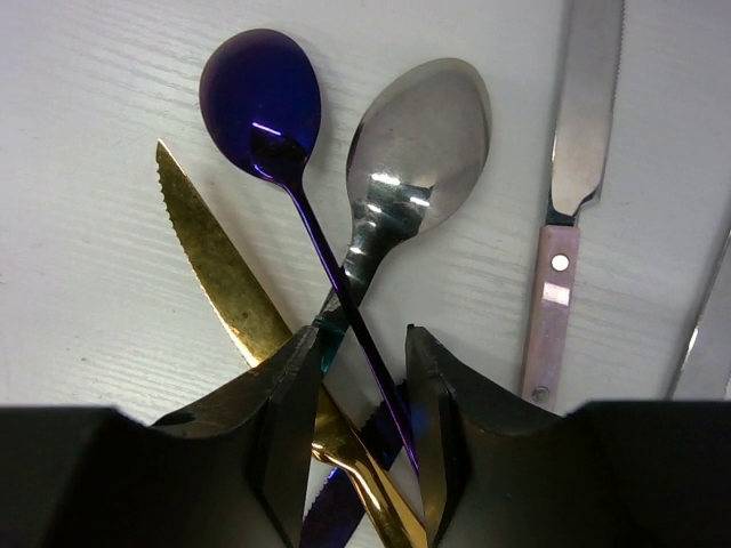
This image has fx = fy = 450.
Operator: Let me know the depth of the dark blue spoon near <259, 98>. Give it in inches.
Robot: 5.5 inches.
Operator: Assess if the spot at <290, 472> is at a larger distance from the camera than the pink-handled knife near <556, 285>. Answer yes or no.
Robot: No.
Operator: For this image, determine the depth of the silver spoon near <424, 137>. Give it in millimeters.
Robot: 142 millimeters.
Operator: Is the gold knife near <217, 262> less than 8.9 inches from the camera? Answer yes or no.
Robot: Yes.
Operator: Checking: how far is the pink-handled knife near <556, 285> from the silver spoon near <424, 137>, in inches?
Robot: 2.6 inches.
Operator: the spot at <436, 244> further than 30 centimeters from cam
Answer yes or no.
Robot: No.
